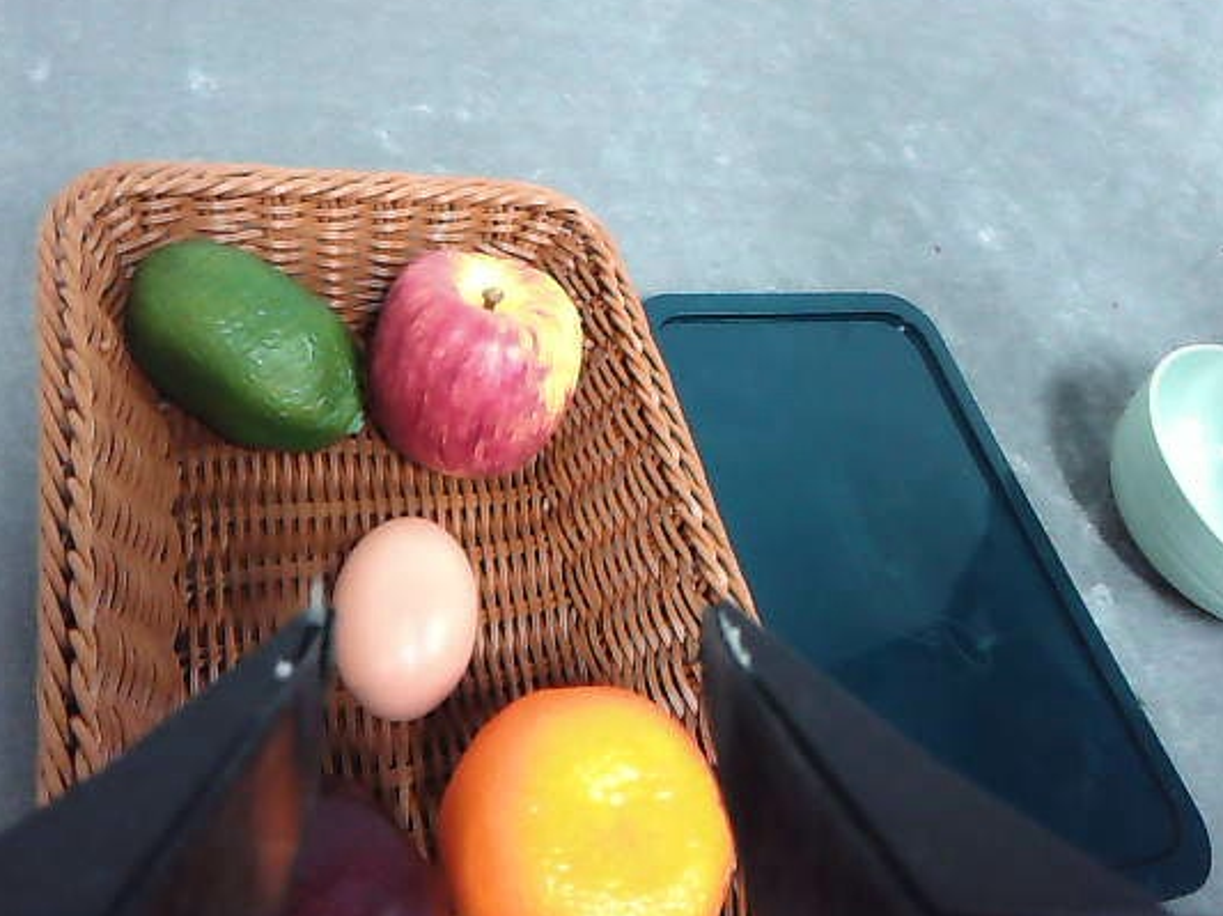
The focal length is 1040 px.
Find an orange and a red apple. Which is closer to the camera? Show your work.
Orange: pixel (590, 818), depth ≈ 26.0 cm
Red apple: pixel (473, 356), depth ≈ 32.4 cm
Compare the depths: 26.0 < 32.4
Closer: orange
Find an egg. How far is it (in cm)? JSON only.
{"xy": [404, 616], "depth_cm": 29.9}
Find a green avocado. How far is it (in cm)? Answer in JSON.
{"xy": [244, 345], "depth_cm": 32.2}
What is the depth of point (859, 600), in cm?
40.8
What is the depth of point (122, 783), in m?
0.086
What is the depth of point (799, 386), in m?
0.467
